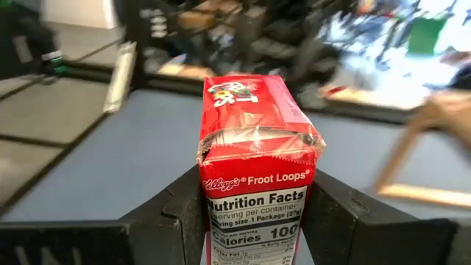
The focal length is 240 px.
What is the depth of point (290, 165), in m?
0.07
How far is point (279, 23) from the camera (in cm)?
31.6
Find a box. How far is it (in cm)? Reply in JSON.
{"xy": [260, 147], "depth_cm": 7.4}
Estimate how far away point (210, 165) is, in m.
0.07
